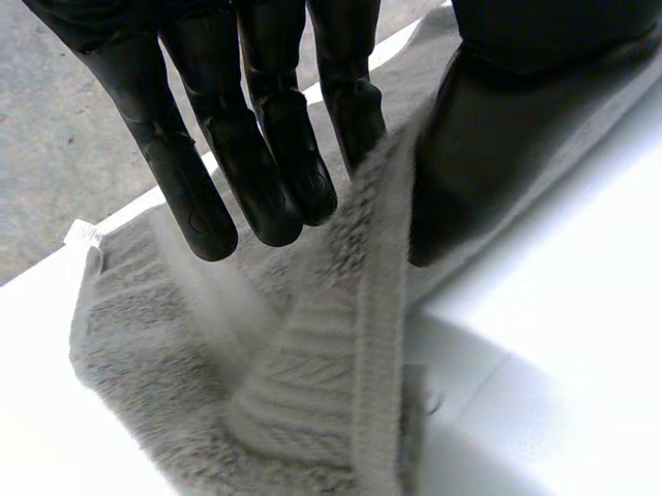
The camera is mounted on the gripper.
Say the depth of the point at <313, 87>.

Maybe 0.646 meters.

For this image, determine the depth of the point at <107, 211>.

It's 0.535 meters away.

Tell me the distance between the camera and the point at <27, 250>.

0.496 meters from the camera.

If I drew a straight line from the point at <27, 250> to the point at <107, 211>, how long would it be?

approx 0.101 meters

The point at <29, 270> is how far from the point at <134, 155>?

Best guess: 0.191 meters.

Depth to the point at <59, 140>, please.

0.489 meters or so.

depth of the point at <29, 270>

Approximately 0.492 meters.

